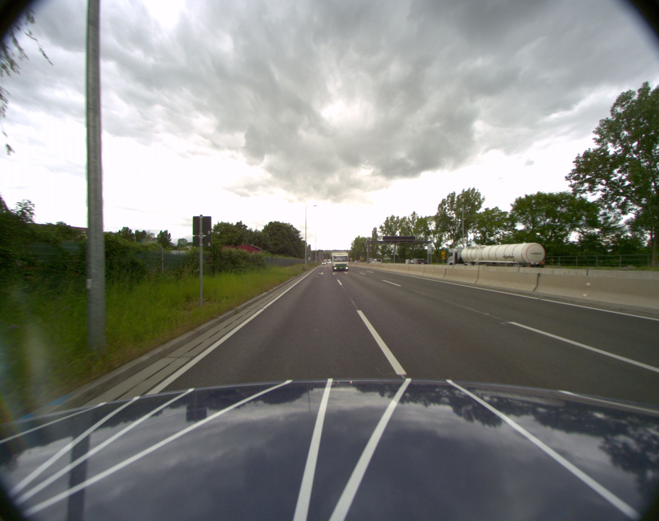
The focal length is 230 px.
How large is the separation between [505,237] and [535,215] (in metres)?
5.55

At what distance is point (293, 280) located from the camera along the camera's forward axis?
19415 millimetres

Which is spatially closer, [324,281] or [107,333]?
[107,333]

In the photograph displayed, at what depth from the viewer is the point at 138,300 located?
6.78m

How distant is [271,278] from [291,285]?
151 centimetres

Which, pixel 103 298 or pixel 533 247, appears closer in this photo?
pixel 103 298

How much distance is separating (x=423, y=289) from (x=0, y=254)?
14.2 meters

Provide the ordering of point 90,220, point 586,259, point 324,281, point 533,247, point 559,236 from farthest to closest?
point 559,236
point 586,259
point 533,247
point 324,281
point 90,220

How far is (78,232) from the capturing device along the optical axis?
3343mm

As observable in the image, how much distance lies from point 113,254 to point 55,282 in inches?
70.5

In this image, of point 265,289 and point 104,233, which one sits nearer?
point 104,233

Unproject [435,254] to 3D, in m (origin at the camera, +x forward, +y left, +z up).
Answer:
(65.52, -29.75, 2.46)

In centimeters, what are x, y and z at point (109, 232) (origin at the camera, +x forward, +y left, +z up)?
(817, 781, 109)

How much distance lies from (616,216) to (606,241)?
3.38 meters

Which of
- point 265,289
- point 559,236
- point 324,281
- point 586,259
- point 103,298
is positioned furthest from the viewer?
point 559,236

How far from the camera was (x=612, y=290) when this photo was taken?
6.64 metres

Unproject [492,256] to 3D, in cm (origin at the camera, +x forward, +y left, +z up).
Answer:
(2696, -1889, 73)

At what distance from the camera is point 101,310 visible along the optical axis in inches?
209

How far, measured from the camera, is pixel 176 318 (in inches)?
217

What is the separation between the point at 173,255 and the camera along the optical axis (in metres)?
11.4

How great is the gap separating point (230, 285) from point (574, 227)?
138 ft

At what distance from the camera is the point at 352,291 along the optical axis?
12036 millimetres

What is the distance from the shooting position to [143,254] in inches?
373
